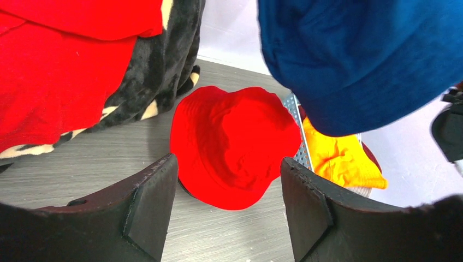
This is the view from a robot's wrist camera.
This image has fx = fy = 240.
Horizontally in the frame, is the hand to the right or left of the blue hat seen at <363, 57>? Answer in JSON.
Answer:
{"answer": "left"}
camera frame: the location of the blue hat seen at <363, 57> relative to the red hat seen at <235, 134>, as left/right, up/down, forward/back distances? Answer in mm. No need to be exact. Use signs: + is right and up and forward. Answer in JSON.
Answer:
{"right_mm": 106, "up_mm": 66, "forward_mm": -134}
